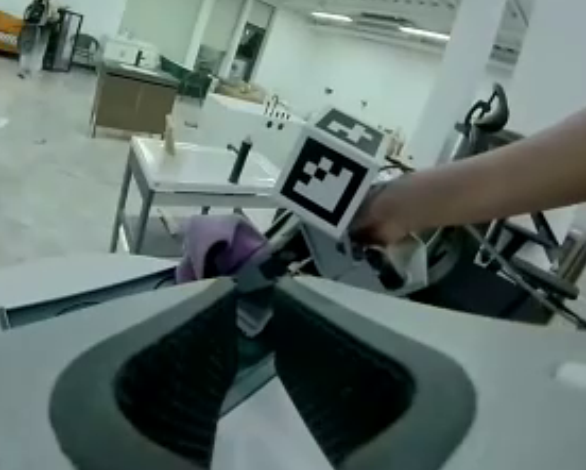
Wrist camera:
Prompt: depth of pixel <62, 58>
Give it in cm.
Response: 371 centimetres

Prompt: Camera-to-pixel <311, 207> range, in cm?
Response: 25 centimetres

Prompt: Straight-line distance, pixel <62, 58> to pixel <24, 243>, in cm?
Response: 417 centimetres

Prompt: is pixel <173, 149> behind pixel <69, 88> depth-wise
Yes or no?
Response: no

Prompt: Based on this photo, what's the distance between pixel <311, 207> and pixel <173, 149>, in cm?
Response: 90 centimetres

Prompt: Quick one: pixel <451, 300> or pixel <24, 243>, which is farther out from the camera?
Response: pixel <24, 243>

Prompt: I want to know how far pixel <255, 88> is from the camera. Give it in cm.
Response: 421 centimetres

